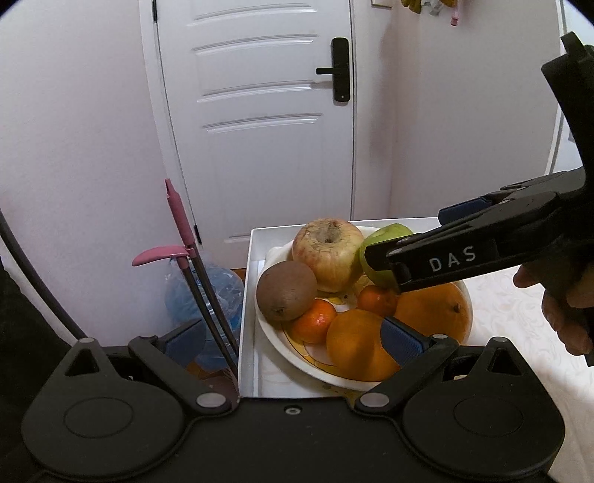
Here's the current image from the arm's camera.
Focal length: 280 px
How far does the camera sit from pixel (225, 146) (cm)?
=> 108.5 cm
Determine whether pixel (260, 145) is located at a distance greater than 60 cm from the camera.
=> yes
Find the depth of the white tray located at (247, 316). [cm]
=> 22.1 cm
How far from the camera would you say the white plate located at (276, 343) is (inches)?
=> 7.9 in
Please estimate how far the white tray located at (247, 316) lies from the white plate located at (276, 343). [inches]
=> 1.4 in
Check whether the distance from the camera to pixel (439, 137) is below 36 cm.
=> no
